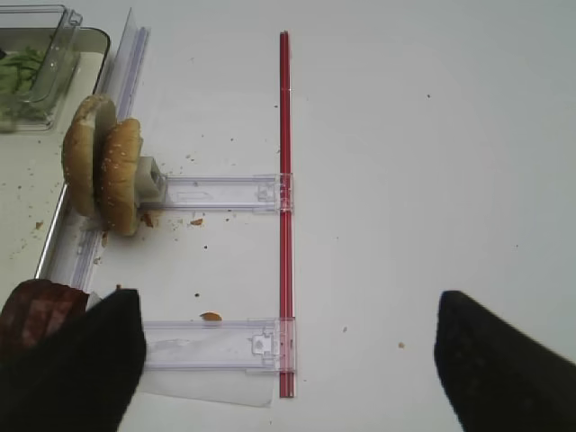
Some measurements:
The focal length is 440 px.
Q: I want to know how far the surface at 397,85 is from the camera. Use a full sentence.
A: The surface at 397,85 appears at a camera distance of 481 mm.
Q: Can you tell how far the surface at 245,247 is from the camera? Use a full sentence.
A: From where the picture was taken, the surface at 245,247 is about 369 mm away.
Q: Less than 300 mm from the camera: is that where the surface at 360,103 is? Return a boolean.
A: false
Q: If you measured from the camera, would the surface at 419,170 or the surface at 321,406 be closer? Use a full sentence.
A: Between the surface at 419,170 and the surface at 321,406, the one that comes first in depth is the surface at 321,406.
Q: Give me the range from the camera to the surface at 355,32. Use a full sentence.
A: The range from the camera to the surface at 355,32 is 529 mm.
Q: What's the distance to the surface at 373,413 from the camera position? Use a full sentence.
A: The surface at 373,413 lies at roughly 303 mm from the camera.
